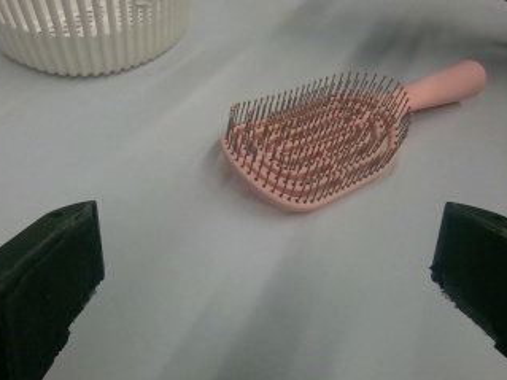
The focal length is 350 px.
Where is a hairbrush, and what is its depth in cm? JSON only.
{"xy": [312, 139], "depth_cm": 21.0}
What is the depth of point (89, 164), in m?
0.191
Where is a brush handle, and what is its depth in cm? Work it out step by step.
Pixel: (455, 83)
Endpoints: (441, 70), (451, 102)
Apparent size = √((451 − 441)² + (102 − 70)²) = 34 px
True size ≈ 2.4 cm
Distance from the camera = focal length × true size ÷ apparent size = 350 × 2.4 ÷ 34 = 24.7 cm
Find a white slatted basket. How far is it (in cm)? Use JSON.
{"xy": [72, 37], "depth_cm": 20.6}
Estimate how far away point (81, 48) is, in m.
0.213
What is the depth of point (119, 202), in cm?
17.9
